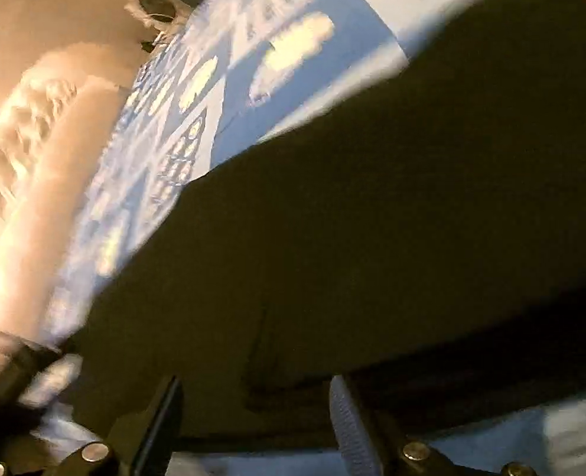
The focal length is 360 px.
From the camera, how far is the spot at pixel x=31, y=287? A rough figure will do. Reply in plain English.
The z-distance from the camera to the spot at pixel x=31, y=287 is 90 centimetres.

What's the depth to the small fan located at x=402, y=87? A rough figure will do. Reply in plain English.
I don't see the small fan anywhere in the frame.

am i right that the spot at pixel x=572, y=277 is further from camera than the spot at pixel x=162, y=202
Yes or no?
no

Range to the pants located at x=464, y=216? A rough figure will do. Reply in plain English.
The pants located at x=464, y=216 sits 14 centimetres from the camera.

